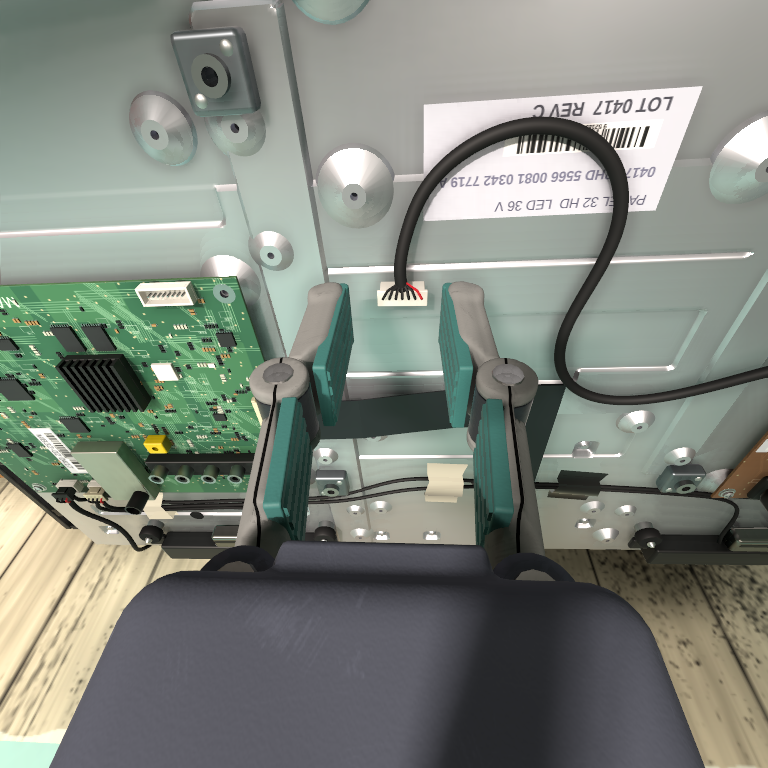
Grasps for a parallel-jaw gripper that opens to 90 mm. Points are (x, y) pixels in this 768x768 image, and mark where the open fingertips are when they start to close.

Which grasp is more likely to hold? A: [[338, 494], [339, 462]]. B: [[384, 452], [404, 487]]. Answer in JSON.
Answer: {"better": "A", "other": "misses"}

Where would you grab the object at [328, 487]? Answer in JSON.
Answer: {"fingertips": [[300, 478], [366, 479]]}

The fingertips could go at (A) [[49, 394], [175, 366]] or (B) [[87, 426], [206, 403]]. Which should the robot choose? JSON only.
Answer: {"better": "A", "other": "misses"}

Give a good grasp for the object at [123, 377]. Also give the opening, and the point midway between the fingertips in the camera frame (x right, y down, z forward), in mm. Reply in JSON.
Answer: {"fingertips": [[59, 381], [159, 379]], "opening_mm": 51, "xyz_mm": [-133, -2, 199]}

